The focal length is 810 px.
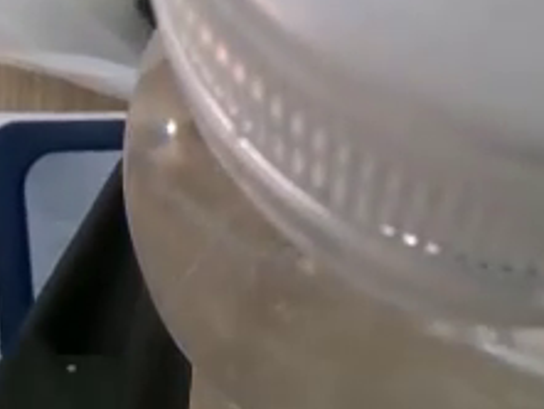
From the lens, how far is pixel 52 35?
10.81 inches

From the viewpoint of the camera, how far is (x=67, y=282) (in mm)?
90

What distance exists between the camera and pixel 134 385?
3.15 inches

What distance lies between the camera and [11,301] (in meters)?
0.27

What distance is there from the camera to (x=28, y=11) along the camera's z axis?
0.28 metres

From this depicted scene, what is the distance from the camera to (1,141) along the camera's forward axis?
0.897ft

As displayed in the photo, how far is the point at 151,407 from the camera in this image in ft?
0.27

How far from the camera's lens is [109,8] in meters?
0.33

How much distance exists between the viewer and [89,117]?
0.29 meters
